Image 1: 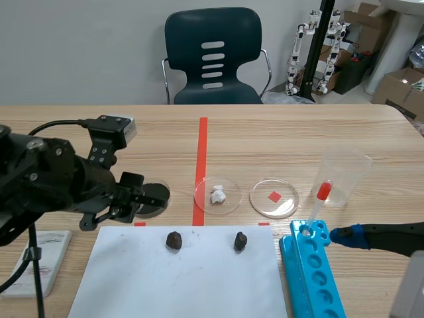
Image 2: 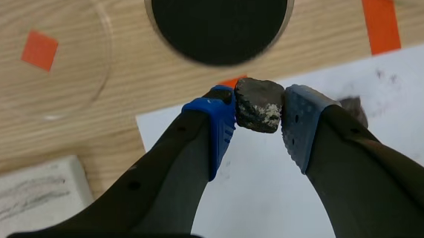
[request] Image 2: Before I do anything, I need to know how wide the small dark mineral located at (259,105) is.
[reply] about 2.1 cm
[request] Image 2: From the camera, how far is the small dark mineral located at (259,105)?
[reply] about 13.6 cm
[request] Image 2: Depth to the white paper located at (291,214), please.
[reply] about 20.1 cm
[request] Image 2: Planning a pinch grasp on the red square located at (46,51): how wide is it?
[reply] about 2.0 cm
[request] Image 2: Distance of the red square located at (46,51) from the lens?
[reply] about 18.6 cm
